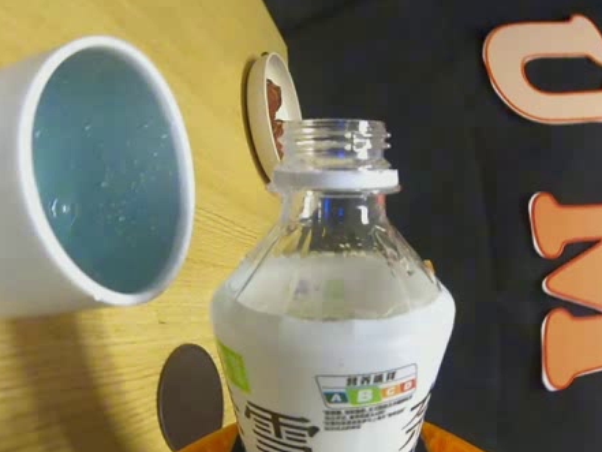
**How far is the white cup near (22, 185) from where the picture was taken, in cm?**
6

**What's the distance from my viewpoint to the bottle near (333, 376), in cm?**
8

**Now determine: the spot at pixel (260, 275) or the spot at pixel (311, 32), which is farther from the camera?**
spot at pixel (311, 32)

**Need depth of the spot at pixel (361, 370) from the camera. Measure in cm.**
8

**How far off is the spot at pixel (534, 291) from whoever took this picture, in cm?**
60

